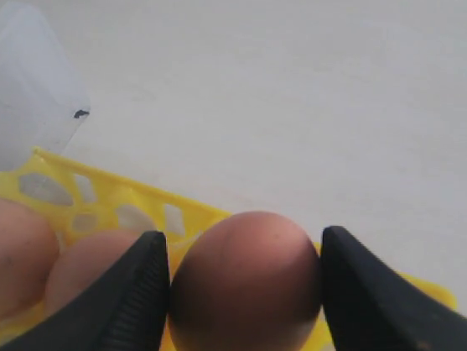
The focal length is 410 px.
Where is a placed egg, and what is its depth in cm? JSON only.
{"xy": [245, 295], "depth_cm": 9.6}
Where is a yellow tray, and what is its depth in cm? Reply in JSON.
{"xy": [92, 195], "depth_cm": 19.3}
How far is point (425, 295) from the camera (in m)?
0.082
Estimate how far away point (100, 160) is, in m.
0.228
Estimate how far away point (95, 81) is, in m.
0.256
